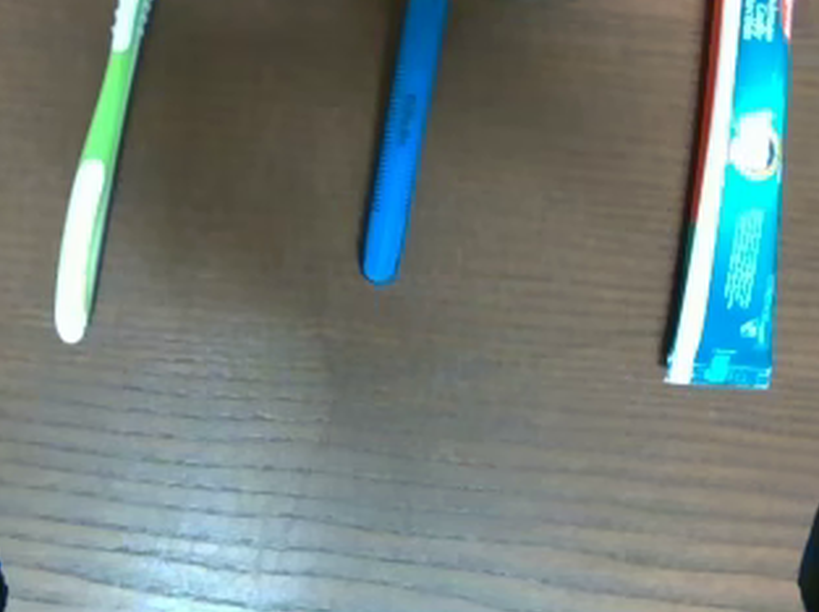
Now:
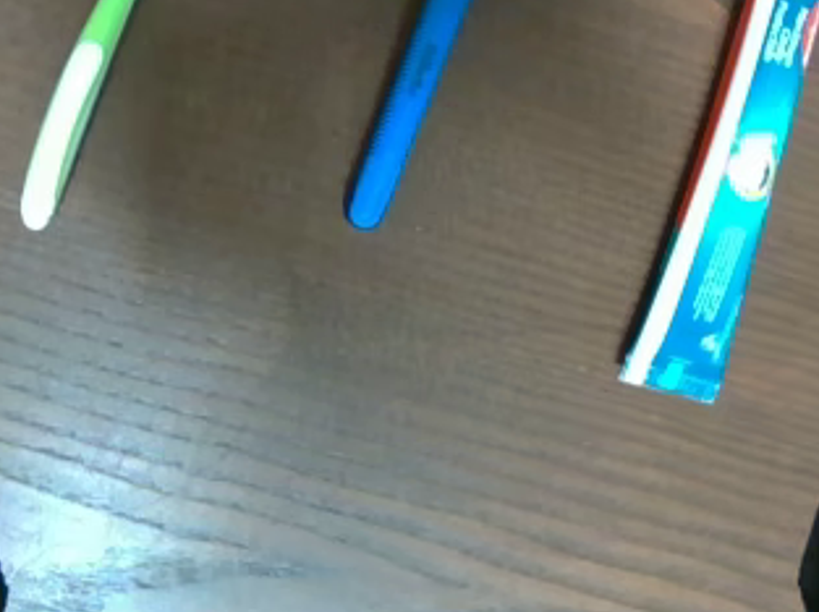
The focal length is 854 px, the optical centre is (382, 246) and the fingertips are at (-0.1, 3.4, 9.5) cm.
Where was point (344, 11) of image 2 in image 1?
[323, 78]
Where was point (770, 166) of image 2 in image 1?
[773, 141]
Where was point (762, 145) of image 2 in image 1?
[761, 122]
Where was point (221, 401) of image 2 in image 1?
[277, 473]
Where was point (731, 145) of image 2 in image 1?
[729, 129]
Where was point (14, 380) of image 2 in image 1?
[80, 487]
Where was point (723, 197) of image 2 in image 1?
[731, 182]
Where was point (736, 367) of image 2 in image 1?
[785, 347]
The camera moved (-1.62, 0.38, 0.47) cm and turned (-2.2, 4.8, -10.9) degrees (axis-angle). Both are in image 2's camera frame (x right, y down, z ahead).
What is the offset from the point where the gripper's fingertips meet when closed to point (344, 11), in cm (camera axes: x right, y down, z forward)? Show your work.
Match in image 1: (323, 78)
Lens distortion: small
Without the rotation = (323, 78) rotated by (2.2, -4.8, 10.9) degrees = (287, 27)
Parallax in x = 287 - 344 = -57 px
Pixels from centre = 287 - 382 = -95 px
Depth = (focal length * move right - pixels from centre * move ahead) / parallax = (854 * (-1.62) - (-95) * 0.47) / (-57) = (-1383.48 - (-44.65)) / (-57) = -1338.83 / (-57) = 23.5 cm
Right of the camera = (x - centre x) * depth / focal length = (344 - 382) * 23.5 / 854 = -1.0 cm
Down from the camera = (y - centre y) * depth / focal length = (11 - 246) * 23.5 / 854 = -6.5 cm
Offset = (right, down, depth) - fingertips = (-1.0, -6.5, 23.5) - (-0.1, 3.4, 9.5) = (-0.9, -9.9, 14.0) cm
Between the fingers? no
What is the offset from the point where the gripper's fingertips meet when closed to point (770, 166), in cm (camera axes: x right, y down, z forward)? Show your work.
Match in image 1: (773, 141)
Lens distortion: small
Without the rotation = (773, 141) rotated by (2.2, -4.8, 10.9) degrees = (706, 179)
Parallax in x = 706 - 770 = -64 px
Pixels from centre = 706 - 382 = 324 px
Depth = (focal length * move right - pixels from centre * move ahead) / parallax = (854 * (-1.62) - 324 * 0.47) / (-64) = (-1383.48 - 152.28) / (-64) = -1535.76 / (-64) = 24.0 cm
Right of the camera = (x - centre x) * depth / focal length = (770 - 382) * 24.0 / 854 = 10.9 cm
Down from the camera = (y - centre y) * depth / focal length = (166 - 246) * 24.0 / 854 = -2.2 cm
Offset = (right, down, depth) - fingertips = (10.9, -2.2, 24.0) - (-0.1, 3.4, 9.5) = (11.0, -5.6, 14.5) cm
Between the fingers? no
